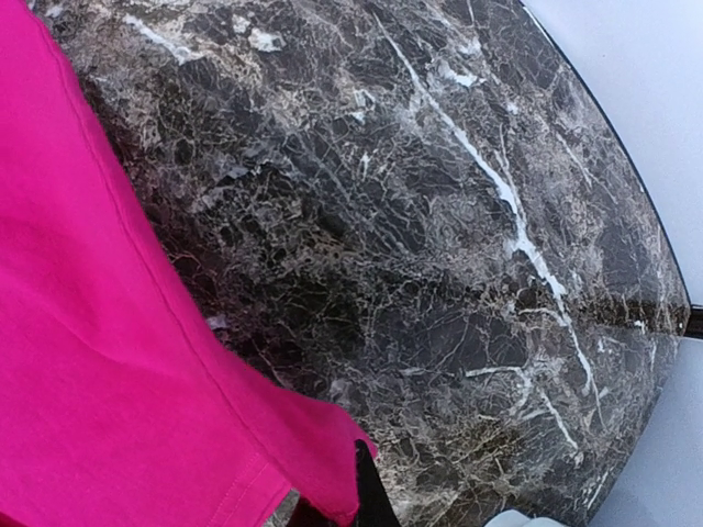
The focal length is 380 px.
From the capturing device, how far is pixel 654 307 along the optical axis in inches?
10.12

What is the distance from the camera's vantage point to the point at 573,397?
0.219m

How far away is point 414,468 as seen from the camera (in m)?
0.178

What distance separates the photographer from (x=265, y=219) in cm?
15.2

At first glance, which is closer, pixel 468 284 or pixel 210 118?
pixel 210 118

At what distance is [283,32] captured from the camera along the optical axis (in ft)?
0.497

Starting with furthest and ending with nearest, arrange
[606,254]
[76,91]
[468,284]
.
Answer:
[606,254], [468,284], [76,91]

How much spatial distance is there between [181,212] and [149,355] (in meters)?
0.057

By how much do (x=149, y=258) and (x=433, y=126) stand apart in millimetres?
143

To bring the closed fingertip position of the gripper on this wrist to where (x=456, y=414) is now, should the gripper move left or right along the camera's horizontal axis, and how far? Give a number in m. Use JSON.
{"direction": "right", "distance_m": 0.061}

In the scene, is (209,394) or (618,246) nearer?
(209,394)

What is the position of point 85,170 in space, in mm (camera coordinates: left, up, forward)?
(94, 34, 113)

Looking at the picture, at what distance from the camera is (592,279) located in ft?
0.723

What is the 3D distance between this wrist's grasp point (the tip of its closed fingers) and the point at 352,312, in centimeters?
7.8

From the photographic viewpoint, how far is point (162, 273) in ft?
0.384

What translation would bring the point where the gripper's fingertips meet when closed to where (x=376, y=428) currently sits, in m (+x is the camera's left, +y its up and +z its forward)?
(-0.016, -0.028, 0.076)

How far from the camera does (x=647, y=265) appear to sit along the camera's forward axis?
9.85 inches

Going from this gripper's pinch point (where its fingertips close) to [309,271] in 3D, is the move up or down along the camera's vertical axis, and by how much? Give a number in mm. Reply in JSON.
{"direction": "up", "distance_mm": 49}

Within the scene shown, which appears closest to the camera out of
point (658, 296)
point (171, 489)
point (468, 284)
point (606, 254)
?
point (171, 489)

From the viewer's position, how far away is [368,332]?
0.167 meters

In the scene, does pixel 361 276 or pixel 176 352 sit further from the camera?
pixel 361 276

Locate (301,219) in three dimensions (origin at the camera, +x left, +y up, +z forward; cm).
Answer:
(1.7, 1.9, 15.7)

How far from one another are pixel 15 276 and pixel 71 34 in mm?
111

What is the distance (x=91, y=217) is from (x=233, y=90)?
0.079m

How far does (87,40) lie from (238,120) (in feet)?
0.283

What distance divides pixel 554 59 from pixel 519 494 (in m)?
0.304

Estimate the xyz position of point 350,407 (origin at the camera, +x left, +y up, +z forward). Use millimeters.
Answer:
(-4, -66, 165)
